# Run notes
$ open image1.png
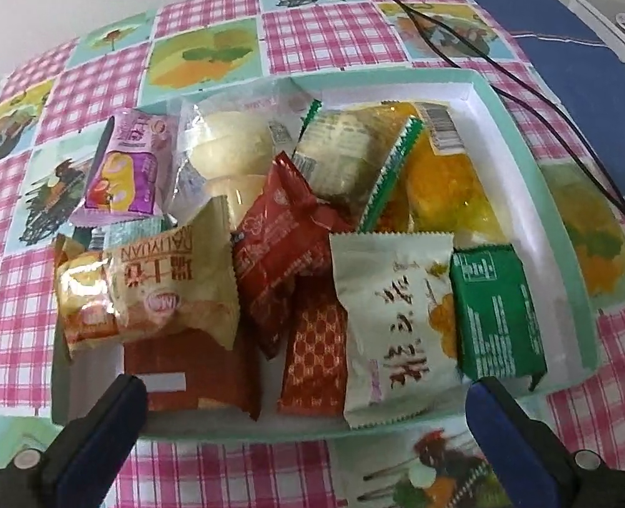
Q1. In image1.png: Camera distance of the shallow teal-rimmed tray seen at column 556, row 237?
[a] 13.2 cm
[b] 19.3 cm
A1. b

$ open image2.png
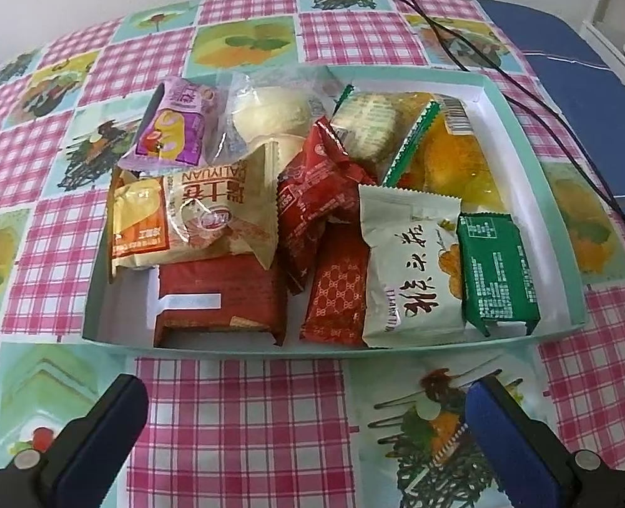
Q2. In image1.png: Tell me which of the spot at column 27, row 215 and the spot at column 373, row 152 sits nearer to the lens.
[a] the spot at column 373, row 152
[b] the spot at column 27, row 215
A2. a

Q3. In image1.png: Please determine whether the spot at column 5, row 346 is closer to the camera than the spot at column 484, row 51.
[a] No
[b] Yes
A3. b

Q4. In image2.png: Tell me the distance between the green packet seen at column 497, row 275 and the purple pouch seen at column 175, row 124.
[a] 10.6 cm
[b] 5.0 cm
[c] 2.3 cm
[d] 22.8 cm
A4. d

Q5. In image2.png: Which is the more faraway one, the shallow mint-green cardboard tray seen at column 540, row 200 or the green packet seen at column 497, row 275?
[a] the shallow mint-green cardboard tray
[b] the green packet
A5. a

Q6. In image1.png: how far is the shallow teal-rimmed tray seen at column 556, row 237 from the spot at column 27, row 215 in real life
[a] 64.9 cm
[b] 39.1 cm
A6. b

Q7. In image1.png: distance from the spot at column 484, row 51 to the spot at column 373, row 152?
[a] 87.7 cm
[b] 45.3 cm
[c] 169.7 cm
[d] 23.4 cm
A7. d

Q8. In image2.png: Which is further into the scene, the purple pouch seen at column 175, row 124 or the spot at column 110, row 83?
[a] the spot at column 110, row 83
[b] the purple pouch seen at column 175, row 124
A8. a

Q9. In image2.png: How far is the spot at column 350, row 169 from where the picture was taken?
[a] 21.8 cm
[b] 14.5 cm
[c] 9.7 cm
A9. a

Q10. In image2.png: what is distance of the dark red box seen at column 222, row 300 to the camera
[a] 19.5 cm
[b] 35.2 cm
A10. a

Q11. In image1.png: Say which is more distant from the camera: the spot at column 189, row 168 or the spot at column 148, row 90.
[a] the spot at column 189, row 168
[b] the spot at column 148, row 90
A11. b

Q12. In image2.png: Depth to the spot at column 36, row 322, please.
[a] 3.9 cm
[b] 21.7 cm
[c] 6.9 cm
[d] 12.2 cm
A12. b

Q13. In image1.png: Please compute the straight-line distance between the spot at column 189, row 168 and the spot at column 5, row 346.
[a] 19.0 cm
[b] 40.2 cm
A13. a

